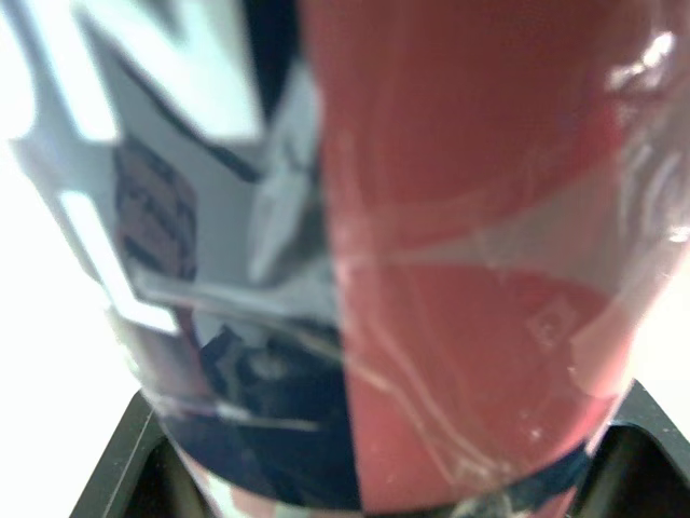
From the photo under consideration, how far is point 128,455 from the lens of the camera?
6.5cm

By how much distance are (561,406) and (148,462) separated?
0.065 metres

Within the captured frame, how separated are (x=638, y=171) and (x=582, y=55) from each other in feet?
0.177

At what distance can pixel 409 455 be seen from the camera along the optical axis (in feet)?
0.242

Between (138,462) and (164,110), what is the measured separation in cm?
5.5

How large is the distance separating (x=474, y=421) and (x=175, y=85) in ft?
0.225

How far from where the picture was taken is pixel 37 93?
4.4 cm

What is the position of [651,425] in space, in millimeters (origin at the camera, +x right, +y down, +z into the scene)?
(49, 27, 68)

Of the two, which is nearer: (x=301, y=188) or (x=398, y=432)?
(x=301, y=188)

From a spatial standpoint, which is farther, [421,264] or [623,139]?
[623,139]

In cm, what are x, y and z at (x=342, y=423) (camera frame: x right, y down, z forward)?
(-0.1, 2.8, 7.1)

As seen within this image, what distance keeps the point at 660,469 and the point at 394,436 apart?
4.2 cm

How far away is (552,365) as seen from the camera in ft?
0.210

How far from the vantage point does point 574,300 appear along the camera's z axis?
6.7 centimetres

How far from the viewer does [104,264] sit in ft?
0.164

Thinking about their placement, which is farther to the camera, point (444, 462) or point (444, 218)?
point (444, 462)

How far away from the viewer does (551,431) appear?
0.205 ft

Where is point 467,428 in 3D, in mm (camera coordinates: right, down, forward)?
(22, 30, 75)

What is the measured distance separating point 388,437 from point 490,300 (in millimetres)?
37

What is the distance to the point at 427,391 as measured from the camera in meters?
0.068

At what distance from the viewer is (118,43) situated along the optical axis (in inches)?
1.54
